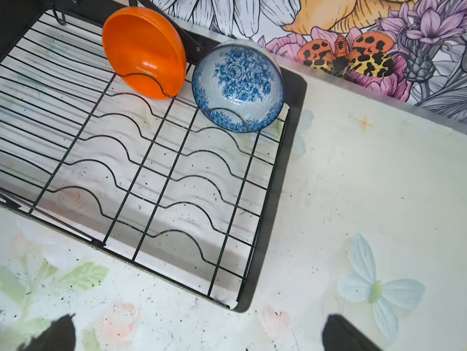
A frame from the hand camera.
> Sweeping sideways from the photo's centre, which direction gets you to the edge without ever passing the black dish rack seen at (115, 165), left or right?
right
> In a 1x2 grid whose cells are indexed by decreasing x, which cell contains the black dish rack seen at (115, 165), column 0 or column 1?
column 1
